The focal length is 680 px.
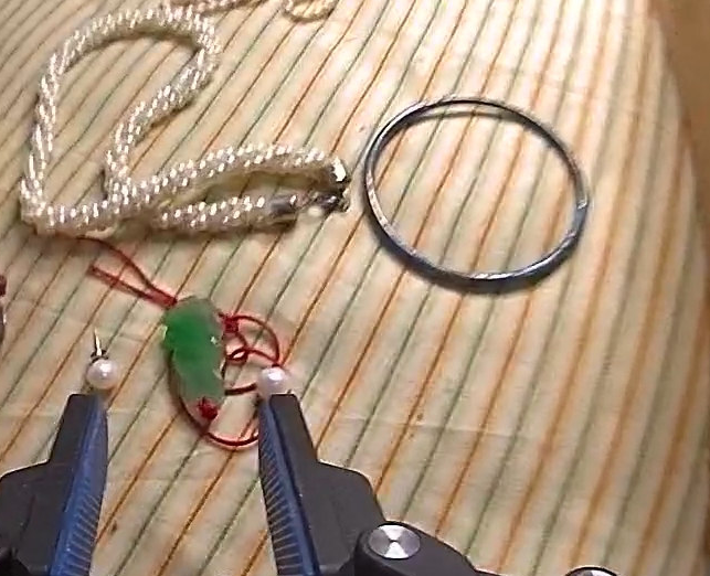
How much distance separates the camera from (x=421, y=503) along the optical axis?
16.4 centimetres

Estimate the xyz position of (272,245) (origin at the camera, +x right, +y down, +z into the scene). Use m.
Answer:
(-0.024, -0.012, 0.195)

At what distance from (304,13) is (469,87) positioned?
0.068 metres

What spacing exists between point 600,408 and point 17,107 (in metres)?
0.220

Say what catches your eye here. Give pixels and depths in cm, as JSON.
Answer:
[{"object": "loose pearl earring", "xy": [101, 373], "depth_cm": 17.5}]

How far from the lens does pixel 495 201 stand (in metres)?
0.203

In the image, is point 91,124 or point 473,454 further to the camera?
point 91,124

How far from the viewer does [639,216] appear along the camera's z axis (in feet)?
0.663

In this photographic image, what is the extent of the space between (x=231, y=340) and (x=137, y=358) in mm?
26

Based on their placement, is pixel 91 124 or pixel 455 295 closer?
pixel 455 295

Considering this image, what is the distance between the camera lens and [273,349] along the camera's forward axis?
183mm

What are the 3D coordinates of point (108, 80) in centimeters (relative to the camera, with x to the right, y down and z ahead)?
(-8.8, -7.6, 22.7)

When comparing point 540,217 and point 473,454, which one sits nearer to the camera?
point 473,454

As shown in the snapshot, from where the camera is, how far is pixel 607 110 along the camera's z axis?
0.221 metres

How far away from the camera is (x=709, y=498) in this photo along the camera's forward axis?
164mm

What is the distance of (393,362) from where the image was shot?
0.181 m

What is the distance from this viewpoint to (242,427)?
173 mm
